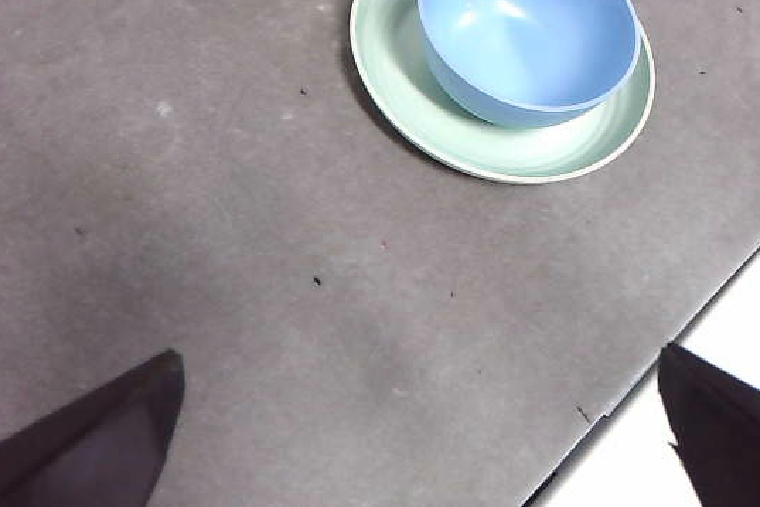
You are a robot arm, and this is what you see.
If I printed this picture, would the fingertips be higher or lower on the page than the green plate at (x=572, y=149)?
The fingertips are lower in the picture.

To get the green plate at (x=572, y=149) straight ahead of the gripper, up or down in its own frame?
Shift down.

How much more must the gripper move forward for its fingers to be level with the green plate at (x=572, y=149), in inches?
I'd say 11.3 in.

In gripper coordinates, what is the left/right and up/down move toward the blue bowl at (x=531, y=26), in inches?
The gripper should go 2.8 in to the right and 1.4 in up.

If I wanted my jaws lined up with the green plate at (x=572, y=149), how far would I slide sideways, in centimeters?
Just about 9.2 cm to the right.

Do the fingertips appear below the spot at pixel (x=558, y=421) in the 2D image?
No.

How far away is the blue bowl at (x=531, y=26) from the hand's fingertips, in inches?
14.0 in in a straight line.

